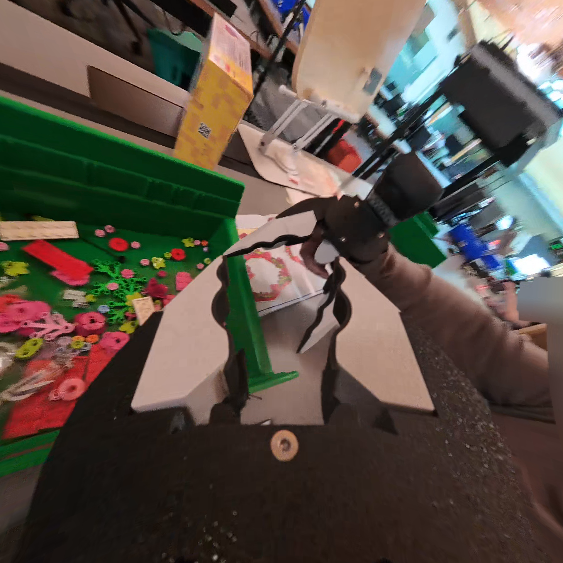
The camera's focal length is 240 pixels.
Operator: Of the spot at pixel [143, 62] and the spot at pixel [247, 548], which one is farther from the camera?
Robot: spot at pixel [143, 62]
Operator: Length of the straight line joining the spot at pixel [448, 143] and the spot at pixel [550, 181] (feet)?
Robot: 6.8
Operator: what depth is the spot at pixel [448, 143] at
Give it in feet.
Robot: 15.3
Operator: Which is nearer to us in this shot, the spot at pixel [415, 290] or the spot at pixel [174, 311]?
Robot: spot at pixel [174, 311]
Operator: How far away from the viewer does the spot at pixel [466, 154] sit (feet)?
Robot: 13.3
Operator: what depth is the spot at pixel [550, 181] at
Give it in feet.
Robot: 15.1
